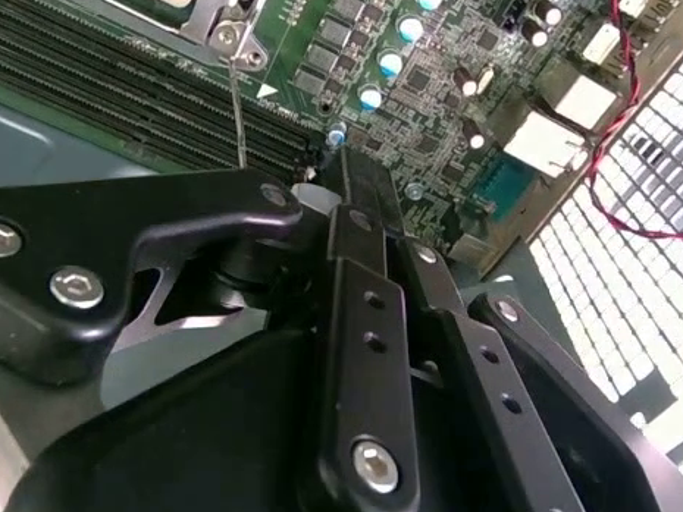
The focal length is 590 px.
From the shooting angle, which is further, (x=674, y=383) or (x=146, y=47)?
(x=146, y=47)

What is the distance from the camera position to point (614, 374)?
0.513 ft

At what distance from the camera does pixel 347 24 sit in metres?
0.199

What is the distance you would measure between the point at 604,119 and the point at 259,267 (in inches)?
5.63

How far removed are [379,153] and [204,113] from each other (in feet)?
0.233

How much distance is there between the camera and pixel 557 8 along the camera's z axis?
19.2cm

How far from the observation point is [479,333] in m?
0.100

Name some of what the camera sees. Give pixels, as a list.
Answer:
- thin wire lever (237, 106)

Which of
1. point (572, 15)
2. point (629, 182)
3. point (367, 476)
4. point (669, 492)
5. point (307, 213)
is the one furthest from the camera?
point (572, 15)

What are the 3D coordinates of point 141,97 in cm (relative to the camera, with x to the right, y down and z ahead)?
(-7.7, -6.1, 21.8)

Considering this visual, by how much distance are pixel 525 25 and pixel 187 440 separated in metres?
0.188

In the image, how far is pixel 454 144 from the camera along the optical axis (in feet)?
0.763

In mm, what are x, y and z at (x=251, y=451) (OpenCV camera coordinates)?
(-10, 22, 67)

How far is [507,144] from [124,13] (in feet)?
0.468

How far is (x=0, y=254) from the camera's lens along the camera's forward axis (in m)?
0.070

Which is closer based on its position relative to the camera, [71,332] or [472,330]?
[71,332]

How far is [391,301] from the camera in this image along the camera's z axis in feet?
0.315

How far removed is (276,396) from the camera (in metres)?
0.076
